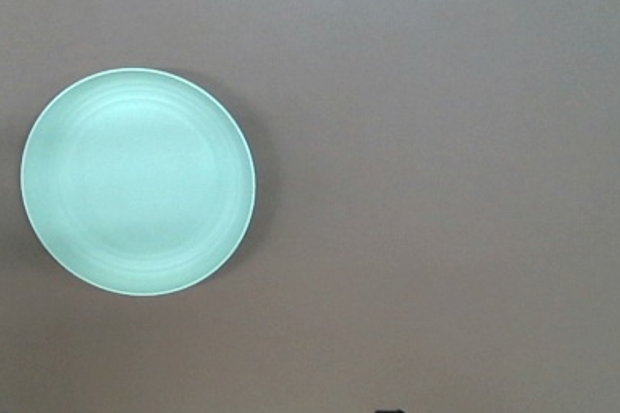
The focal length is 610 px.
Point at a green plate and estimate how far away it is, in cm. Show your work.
Position in the image: (138, 173)
Edges: (21, 181), (253, 181)
Size in the image = 253 − 21 = 232 px
True size ≈ 22.3 cm
Depth = focal length × true size ÷ size in the image = 610 × 22.3 ÷ 232 = 58.6 cm
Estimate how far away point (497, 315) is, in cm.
63.9
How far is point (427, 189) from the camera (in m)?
0.604
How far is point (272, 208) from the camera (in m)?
0.613
